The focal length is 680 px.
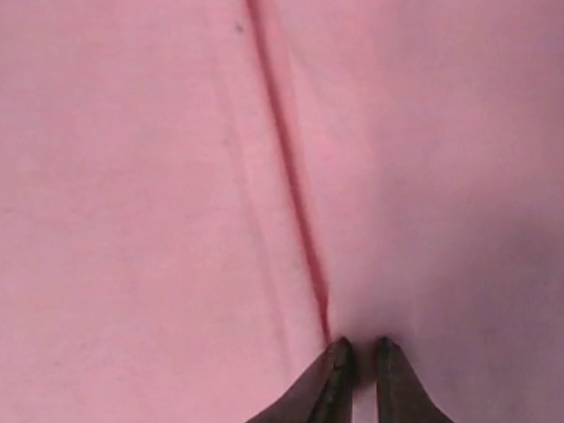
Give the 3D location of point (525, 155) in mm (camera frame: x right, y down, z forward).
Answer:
(44, -10, 119)

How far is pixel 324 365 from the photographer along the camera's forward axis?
5.04 inches

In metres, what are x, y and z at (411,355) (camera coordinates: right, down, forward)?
(0.028, 0.031, 0.144)

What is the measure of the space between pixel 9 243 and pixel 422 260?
0.289 ft

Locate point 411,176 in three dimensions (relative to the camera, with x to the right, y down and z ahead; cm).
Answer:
(2.4, -0.7, 12.5)

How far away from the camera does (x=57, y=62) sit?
0.133 metres

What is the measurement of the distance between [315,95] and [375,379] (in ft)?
0.217

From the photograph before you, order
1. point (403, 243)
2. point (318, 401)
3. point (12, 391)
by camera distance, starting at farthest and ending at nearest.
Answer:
point (12, 391) > point (403, 243) > point (318, 401)

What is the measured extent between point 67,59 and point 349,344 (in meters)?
0.077

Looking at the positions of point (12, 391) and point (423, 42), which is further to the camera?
point (12, 391)

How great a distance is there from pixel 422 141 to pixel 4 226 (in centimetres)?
9.0

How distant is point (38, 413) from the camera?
0.177 meters

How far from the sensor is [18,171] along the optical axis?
14.5cm

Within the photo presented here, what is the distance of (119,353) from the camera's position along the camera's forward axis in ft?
0.532

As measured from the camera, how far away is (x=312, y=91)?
123 mm

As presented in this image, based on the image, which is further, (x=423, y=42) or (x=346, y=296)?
(x=346, y=296)

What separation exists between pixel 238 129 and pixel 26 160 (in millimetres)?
45

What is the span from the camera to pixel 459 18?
111 millimetres

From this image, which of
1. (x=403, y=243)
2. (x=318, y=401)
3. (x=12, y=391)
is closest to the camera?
(x=318, y=401)

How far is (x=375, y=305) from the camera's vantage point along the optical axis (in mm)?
140

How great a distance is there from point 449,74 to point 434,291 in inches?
1.76

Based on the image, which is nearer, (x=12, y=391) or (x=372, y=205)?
(x=372, y=205)

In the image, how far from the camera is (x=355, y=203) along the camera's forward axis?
0.131 metres
